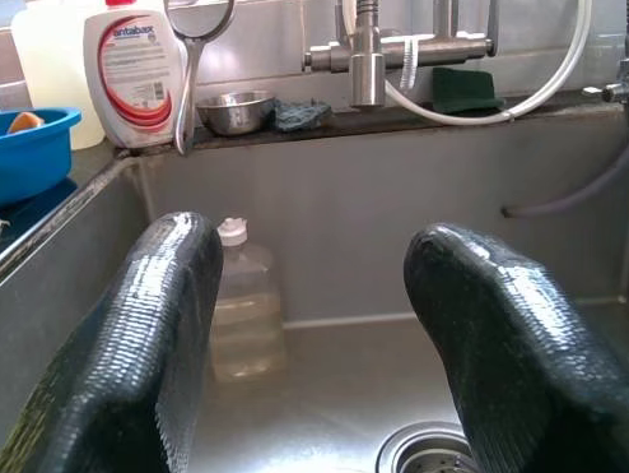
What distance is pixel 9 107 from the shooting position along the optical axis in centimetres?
50.6

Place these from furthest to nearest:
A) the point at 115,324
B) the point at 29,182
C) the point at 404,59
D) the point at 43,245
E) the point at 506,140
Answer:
the point at 506,140
the point at 404,59
the point at 29,182
the point at 43,245
the point at 115,324

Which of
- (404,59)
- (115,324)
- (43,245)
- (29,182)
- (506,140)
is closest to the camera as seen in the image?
(115,324)

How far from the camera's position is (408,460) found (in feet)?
1.434

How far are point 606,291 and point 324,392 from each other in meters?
0.339

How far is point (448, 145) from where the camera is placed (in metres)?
0.515

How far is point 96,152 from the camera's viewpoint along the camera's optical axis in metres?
0.495

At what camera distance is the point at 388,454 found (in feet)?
1.448

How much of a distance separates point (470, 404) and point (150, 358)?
0.049 m

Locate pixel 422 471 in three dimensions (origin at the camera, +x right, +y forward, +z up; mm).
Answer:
(87, 432, -190)

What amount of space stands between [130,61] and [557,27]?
430mm

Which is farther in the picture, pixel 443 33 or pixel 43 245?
pixel 443 33

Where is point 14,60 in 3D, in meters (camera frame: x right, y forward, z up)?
(-0.320, 0.514, 0.187)

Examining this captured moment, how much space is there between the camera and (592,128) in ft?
1.675

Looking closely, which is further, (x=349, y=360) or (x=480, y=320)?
(x=349, y=360)

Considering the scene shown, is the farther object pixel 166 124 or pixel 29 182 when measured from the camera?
pixel 166 124

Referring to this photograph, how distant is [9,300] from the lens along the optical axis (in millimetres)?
281

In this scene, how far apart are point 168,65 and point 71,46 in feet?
0.312

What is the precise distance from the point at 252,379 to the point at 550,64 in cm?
45.0

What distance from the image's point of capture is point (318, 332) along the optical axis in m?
0.587

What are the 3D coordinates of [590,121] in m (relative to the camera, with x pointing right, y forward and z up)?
(0.269, 0.507, 0.113)

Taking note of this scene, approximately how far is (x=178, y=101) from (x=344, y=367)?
0.319 m

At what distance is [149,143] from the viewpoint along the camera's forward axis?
499 mm
